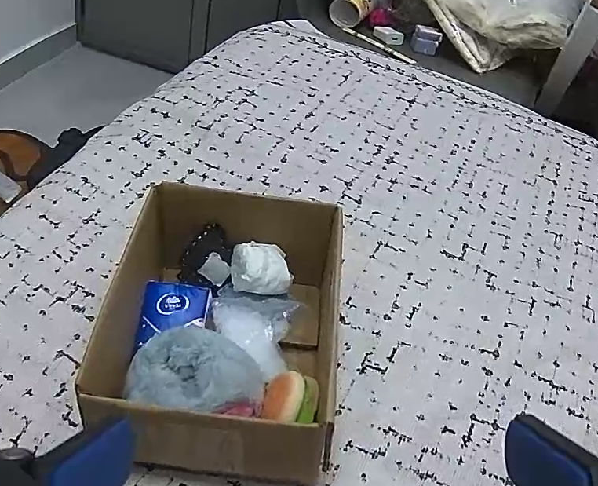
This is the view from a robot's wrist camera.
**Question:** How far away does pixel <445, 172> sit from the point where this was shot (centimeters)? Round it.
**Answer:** Depth: 67 cm.

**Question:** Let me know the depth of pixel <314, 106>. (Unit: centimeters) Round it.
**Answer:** I'd say 73 cm.

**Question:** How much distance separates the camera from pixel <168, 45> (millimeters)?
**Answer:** About 1636 mm.

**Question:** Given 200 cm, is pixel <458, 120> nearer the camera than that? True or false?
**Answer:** True.

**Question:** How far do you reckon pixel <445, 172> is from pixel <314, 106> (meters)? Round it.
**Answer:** Somewhere around 0.19 m.

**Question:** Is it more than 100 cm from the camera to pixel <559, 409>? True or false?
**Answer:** False.

